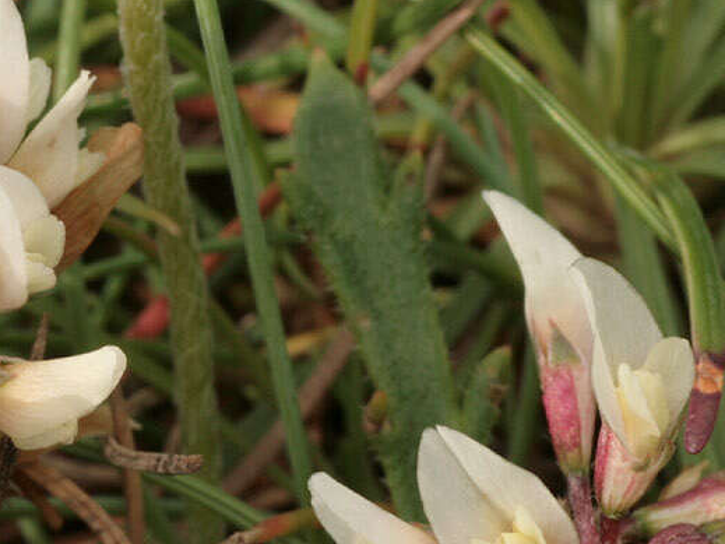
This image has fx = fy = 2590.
Operator: How far does the camera sit from the green stem seen at x=173, y=244? In centimeters, please. Tell me briefly.
Robot: The green stem seen at x=173, y=244 is at a depth of 8.6 centimeters.
Operator: How far does the camera sit from the spot at x=391, y=332? In centimeters, please. Tell me briefly.
Robot: The spot at x=391, y=332 is at a depth of 8.9 centimeters.
Operator: How far does the camera sit from the green leaflet seen at x=373, y=266? In centimeters, please. Tell me briefly.
Robot: The green leaflet seen at x=373, y=266 is at a depth of 8.9 centimeters.
